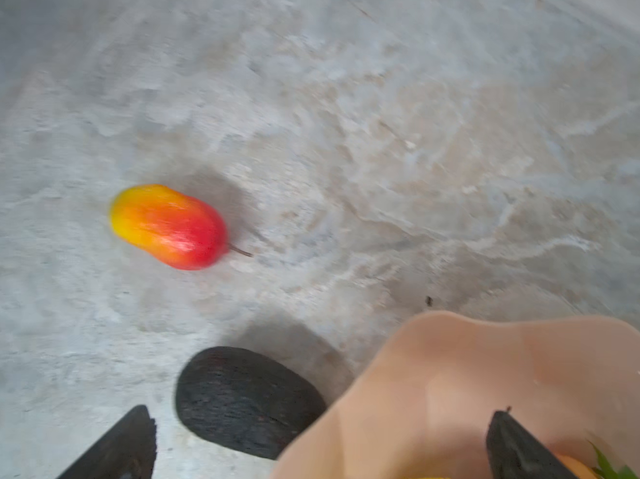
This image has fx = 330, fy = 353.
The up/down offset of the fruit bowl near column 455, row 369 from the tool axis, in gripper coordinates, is 3.1 inches down.
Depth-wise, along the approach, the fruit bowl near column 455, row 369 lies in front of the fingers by 3.5 inches.
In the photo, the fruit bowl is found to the right of the gripper.
